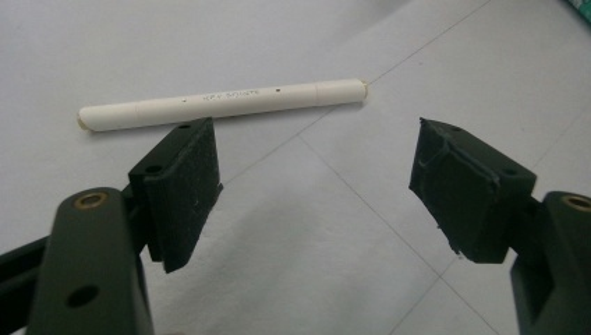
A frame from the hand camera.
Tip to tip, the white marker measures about 14.5 centimetres.
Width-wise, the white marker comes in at 1.3 centimetres.
